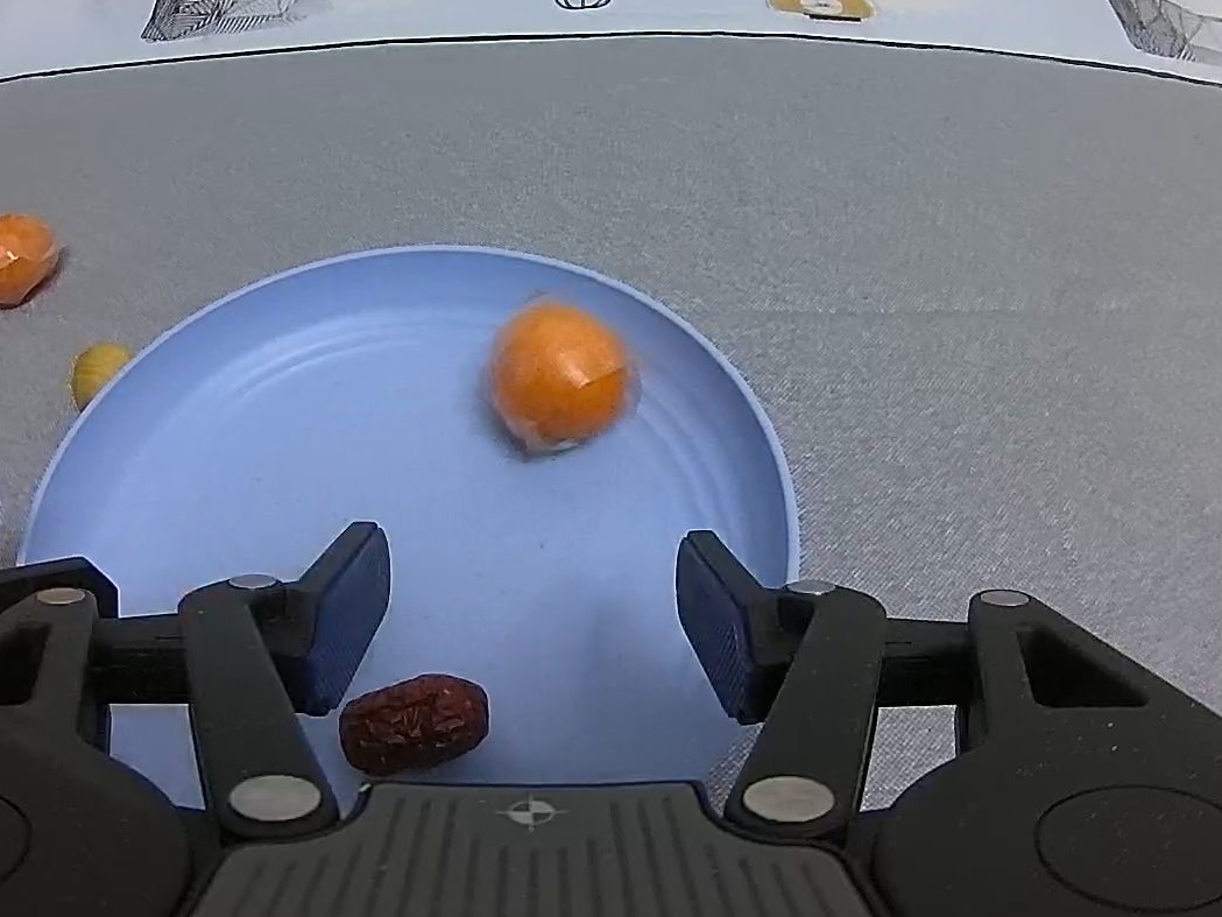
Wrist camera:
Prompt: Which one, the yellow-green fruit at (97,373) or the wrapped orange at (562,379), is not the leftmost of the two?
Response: the wrapped orange

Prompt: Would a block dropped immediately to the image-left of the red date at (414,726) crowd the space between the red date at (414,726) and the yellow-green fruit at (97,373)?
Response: yes

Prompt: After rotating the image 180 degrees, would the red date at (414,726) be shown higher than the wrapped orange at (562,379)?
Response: yes

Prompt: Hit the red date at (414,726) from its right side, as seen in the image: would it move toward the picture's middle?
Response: no

